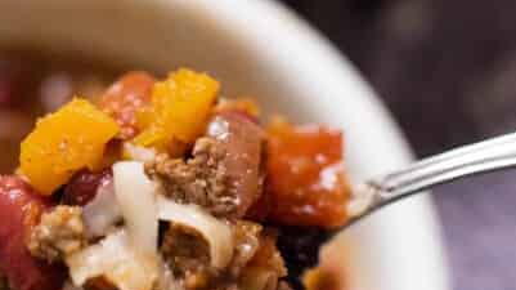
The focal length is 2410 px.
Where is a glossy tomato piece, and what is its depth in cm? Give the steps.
Pixel: (306, 175)
Opposite edges: (297, 126), (317, 227)
Size in the image = √((317 − 297)² + (227 − 126)²) = 103 px
True size ≈ 1.3 cm
Depth = focal length × true size ÷ size in the image = 2410 × 1.3 ÷ 103 = 30.4 cm
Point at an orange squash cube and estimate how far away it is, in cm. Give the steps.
Pixel: (66, 145)
Opposite edges: (26, 178), (104, 112)
Size in the image = √((104 − 26)² + (178 − 112)²) = 102 px
True size ≈ 1.3 cm
Depth = focal length × true size ÷ size in the image = 2410 × 1.3 ÷ 102 = 30.7 cm
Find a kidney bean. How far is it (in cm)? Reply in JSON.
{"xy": [10, 233], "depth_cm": 30.0}
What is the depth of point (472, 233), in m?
0.403
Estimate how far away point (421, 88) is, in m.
0.423
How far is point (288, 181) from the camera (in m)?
0.314
